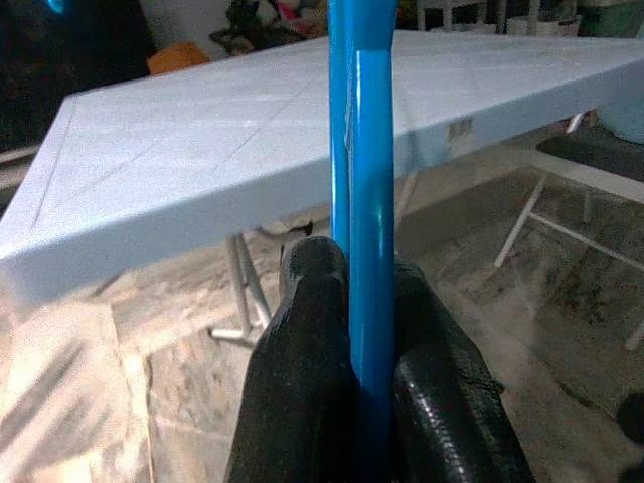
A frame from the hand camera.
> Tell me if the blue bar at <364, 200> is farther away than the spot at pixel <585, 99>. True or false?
False
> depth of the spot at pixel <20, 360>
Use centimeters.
Around 118.1 centimeters
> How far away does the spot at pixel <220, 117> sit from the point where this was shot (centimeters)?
Around 45.2 centimeters
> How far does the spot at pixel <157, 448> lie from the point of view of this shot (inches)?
Around 35.2 inches
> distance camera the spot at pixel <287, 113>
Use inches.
Around 16.8 inches
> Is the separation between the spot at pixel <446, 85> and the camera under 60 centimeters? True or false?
True
